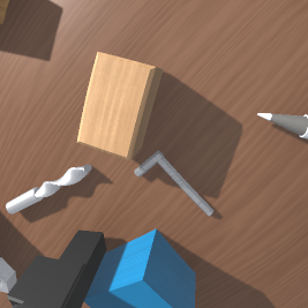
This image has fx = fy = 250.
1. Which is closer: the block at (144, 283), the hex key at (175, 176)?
the block
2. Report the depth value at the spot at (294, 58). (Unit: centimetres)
approx. 8.7 cm
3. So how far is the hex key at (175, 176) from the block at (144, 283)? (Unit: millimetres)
approx. 47 mm
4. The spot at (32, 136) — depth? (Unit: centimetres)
approx. 11.9 cm
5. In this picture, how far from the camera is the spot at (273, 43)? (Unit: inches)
approx. 3.4 in
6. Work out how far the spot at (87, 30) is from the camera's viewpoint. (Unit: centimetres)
approx. 9.9 cm
